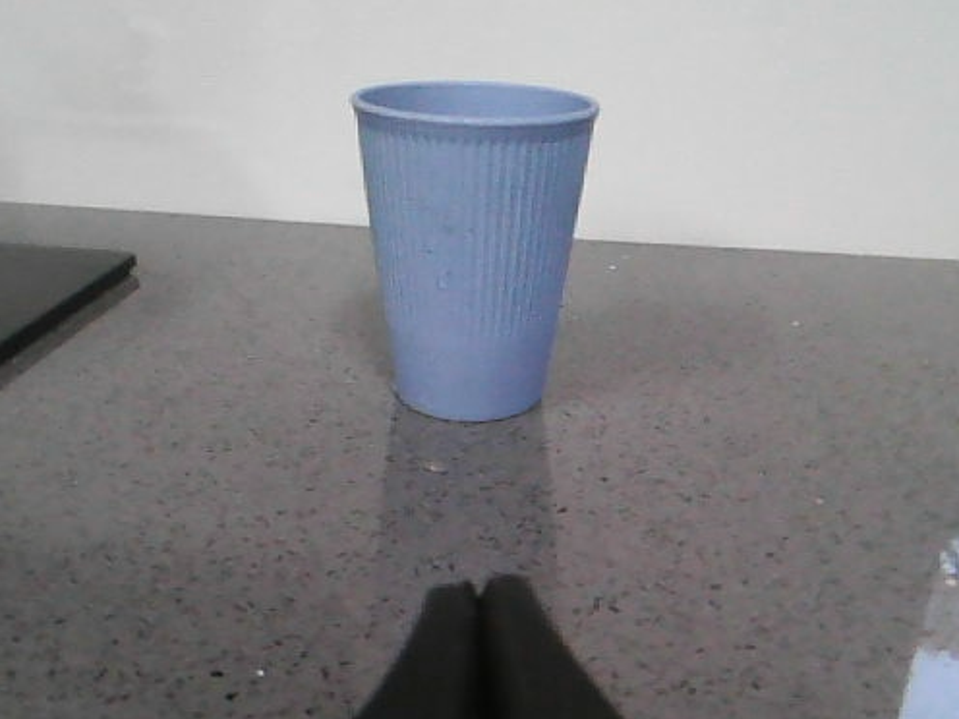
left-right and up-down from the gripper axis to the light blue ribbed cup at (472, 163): 0.1 inches left, 1.4 inches up
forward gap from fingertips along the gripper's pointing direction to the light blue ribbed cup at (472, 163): 7.6 inches
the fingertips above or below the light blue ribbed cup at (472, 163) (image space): below
